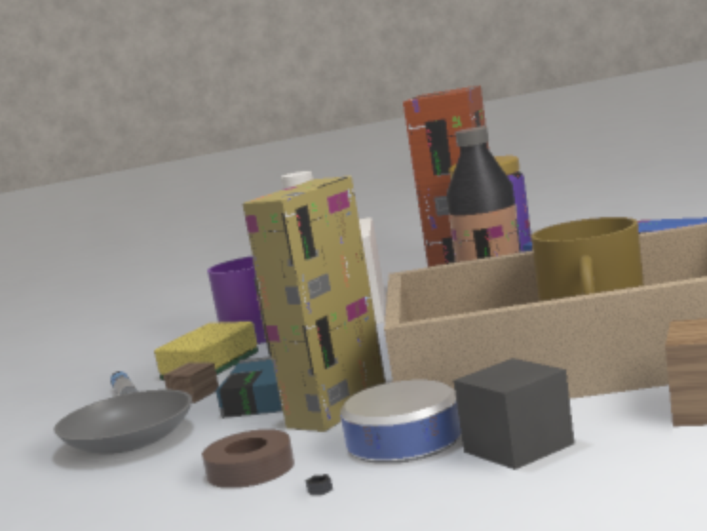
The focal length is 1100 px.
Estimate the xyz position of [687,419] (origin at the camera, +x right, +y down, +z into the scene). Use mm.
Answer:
(222, 103, 738)

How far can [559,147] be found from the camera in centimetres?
233.1

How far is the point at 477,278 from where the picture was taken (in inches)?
39.58

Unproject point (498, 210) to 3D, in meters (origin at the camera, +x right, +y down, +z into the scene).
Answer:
(0.135, -0.050, 1.038)

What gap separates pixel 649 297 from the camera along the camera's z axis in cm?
81.0

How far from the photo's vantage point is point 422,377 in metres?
0.830

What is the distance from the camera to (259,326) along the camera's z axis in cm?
114.6

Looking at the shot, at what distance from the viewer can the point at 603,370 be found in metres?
0.823

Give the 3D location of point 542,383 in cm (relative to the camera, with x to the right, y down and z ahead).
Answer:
(12.3, 7.7, 71.9)

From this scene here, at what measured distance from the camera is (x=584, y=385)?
2.709 feet

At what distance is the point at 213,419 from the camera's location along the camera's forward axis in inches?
36.34

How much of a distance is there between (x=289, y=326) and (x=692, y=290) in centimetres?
29.6

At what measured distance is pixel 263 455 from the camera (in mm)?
761
